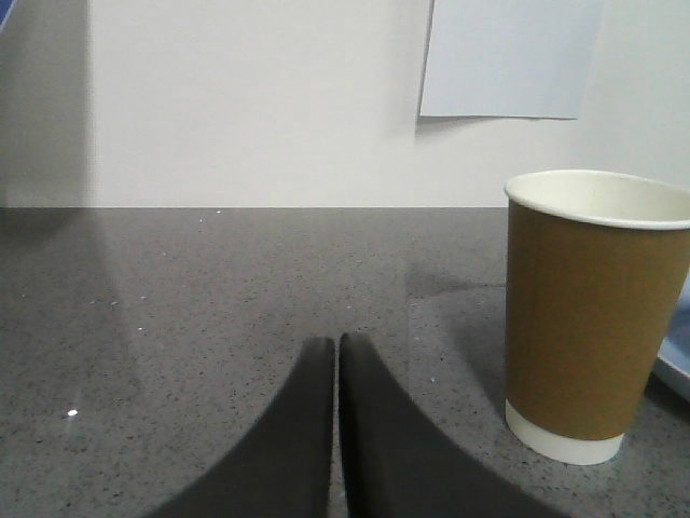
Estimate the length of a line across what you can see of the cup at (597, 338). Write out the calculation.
Actual size ≈ 14.7 cm
Endpoints: (597, 172), (597, 462)
Size in pixels = 462 - 172 = 290 px
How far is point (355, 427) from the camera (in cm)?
8.3
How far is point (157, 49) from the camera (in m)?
0.596
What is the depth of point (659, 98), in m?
0.656
